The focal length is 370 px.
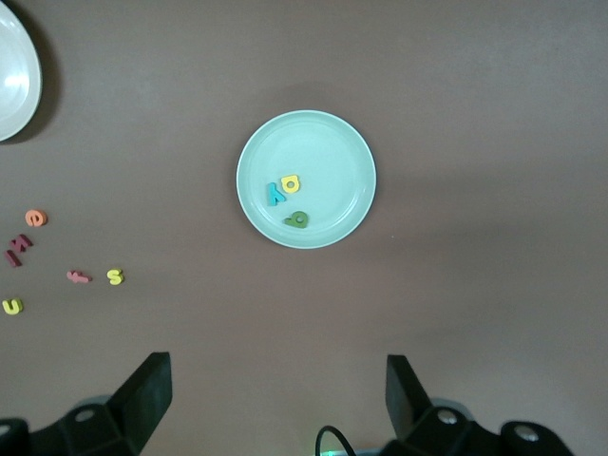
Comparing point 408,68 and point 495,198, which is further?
point 495,198

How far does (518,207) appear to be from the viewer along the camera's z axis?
56.4cm

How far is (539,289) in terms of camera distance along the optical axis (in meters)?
0.603

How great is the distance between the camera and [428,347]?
629 millimetres

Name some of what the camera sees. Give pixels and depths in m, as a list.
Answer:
- green plate [333,161]: 0.535 m

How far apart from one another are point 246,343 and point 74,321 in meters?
0.287

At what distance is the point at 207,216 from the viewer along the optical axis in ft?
1.836

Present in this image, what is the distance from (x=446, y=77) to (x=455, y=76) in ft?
0.039

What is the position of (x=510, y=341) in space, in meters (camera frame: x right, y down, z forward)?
(0.352, 0.193, 0.629)

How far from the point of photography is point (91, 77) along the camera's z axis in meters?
0.503

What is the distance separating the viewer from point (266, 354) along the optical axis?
0.628 meters

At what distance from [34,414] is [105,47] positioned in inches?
25.14

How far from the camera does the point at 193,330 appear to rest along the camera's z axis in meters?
0.613

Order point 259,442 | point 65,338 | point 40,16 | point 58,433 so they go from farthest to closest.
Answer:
point 259,442
point 65,338
point 40,16
point 58,433

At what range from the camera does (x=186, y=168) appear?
539 mm

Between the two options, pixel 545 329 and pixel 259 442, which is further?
pixel 259 442

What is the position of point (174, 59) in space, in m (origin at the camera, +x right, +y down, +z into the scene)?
(-0.180, -0.232, 0.498)

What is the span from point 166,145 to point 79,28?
0.185m
